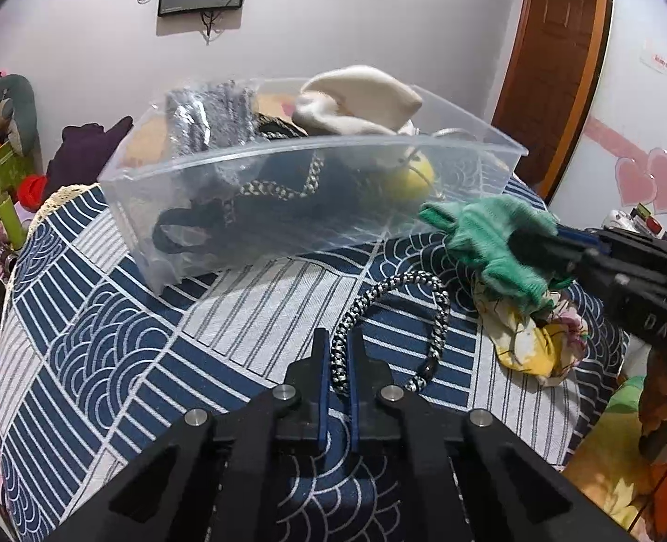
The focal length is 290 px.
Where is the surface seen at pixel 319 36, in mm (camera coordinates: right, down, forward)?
(-78, -1207, 1112)

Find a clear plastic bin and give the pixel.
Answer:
(293,188)

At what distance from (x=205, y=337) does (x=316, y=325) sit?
57 millimetres

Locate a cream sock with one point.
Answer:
(363, 99)

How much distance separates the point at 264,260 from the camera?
16.3cm

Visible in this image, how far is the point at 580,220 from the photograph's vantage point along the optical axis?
2.863 feet

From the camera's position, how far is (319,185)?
0.134m

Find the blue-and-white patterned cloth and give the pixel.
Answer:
[106, 337]

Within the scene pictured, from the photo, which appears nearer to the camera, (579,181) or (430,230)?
(430,230)

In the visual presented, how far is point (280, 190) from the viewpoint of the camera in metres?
0.129

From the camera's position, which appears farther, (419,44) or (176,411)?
(419,44)

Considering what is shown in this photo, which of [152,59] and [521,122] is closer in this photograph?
[152,59]

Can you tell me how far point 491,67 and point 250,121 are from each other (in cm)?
237.5

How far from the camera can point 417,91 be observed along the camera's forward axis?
0.250 meters

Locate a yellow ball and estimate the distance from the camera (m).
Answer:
(409, 181), 0.150 m

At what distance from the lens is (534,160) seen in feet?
5.134

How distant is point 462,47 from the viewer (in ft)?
4.455

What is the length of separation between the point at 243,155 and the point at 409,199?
0.099m

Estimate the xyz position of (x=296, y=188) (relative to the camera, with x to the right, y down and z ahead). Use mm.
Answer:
(-18, -39, 131)

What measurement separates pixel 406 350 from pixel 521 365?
6.1 cm

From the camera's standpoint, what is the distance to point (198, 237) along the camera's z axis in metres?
0.132
